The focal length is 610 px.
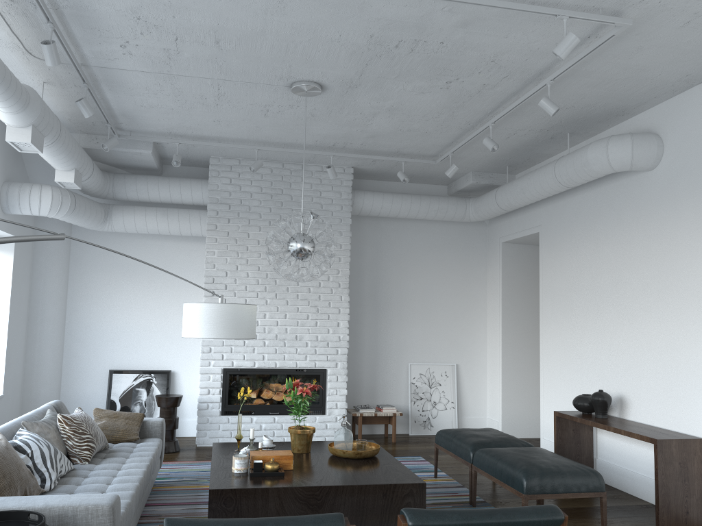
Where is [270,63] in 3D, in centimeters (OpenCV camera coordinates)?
(-58, -144, 438)

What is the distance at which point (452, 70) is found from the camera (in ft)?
14.6

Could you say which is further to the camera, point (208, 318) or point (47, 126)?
point (47, 126)

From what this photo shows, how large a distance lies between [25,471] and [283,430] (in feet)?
12.5

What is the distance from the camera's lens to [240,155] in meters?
6.87

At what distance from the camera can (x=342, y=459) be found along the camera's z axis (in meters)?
4.34

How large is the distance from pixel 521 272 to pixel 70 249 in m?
5.47

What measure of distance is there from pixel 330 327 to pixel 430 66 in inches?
138

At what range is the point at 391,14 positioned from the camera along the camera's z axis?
3645 mm

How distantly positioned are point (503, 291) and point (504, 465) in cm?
376

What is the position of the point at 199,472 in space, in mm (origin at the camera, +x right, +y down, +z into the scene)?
(-1352, 1873, 5436)

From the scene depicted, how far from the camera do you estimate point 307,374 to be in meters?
6.90

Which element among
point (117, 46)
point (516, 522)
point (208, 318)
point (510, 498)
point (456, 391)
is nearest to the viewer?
point (516, 522)

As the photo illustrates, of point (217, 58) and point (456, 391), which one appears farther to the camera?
point (456, 391)

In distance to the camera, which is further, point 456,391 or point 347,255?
point 456,391

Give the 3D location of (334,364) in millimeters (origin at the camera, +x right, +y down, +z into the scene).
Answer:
(-192, 1157, 6957)

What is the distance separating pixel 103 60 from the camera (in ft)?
14.5

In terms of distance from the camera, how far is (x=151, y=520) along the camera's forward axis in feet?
13.5

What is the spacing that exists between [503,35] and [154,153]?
4060mm

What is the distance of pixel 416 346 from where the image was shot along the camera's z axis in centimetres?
780

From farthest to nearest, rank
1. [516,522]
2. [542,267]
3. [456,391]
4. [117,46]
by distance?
1. [456,391]
2. [542,267]
3. [117,46]
4. [516,522]

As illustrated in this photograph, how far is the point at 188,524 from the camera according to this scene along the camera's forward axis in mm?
2032

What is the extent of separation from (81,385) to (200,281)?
177 cm
